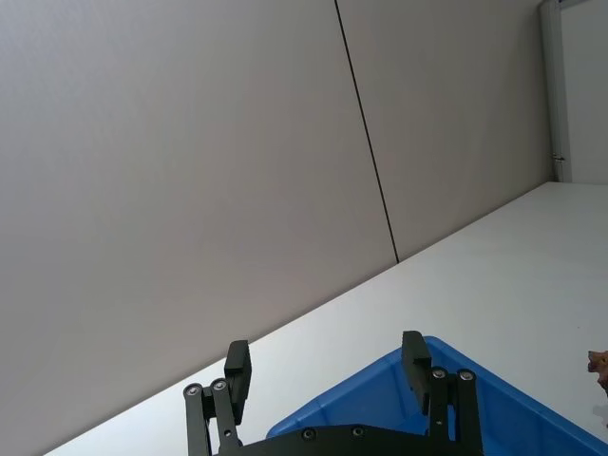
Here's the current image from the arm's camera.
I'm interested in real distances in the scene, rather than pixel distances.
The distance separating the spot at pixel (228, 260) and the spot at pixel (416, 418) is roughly 12.3 in.
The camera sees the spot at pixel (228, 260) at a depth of 21.1 in.
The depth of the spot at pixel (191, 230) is 19.9 in.
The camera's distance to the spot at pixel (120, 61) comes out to 17.3 in.
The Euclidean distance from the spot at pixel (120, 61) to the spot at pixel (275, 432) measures 17.0 in.
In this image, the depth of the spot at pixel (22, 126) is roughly 16.0 in.
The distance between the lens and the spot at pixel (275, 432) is 11.7 in.
